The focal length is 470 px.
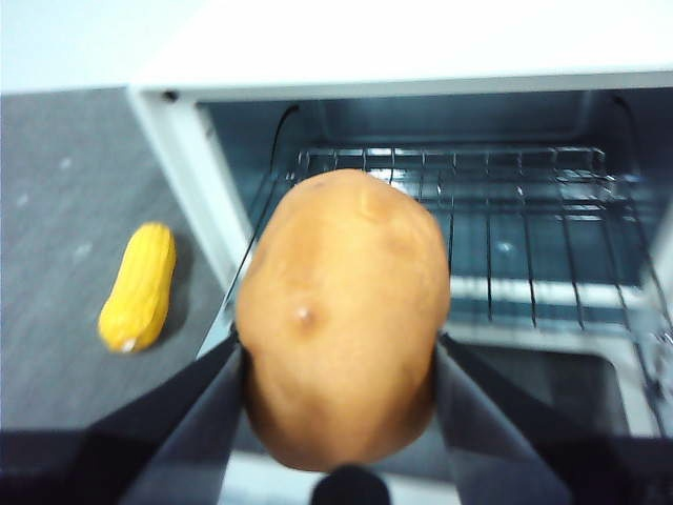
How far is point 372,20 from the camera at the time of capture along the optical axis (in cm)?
27.1

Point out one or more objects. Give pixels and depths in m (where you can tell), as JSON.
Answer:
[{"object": "wire rack", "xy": [473, 225]}, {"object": "potato", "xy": [343, 317], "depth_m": 0.104}]

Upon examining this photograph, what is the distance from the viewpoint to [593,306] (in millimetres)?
314

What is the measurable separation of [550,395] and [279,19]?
0.967 feet

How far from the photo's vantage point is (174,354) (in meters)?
0.37

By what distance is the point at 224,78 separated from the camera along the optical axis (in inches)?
9.51

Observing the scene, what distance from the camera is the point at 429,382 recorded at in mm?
119

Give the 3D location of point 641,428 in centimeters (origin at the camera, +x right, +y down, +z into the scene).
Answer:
(18.3, 11.0, 29.3)

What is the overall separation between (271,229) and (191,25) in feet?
0.77

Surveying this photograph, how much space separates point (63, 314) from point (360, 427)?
0.40 metres

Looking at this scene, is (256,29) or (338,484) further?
(256,29)

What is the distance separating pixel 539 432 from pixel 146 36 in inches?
29.87

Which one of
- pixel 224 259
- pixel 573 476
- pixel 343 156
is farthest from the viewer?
pixel 343 156

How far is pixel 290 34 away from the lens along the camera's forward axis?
0.890 ft

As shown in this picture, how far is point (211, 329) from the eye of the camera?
13.56 inches

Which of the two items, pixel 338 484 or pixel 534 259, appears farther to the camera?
pixel 534 259

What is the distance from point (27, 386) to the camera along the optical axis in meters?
0.36

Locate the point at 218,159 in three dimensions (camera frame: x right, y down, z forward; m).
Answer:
(-0.076, -0.055, 0.286)
